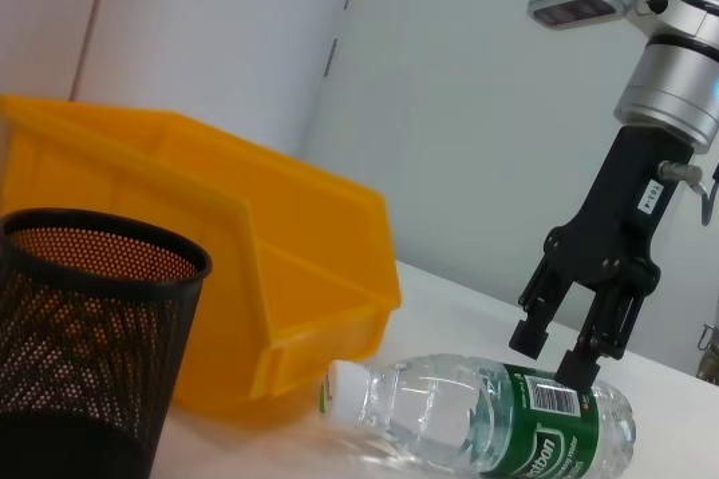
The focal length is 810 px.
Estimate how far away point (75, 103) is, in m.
0.51
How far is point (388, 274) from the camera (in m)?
0.52
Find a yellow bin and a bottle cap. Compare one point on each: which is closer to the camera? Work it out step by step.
Yellow bin: at (301, 285), depth ≈ 53.2 cm
Bottle cap: at (346, 379), depth ≈ 42.5 cm
Compare the depths: 42.5 < 53.2
Closer: bottle cap
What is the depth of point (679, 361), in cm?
254.2
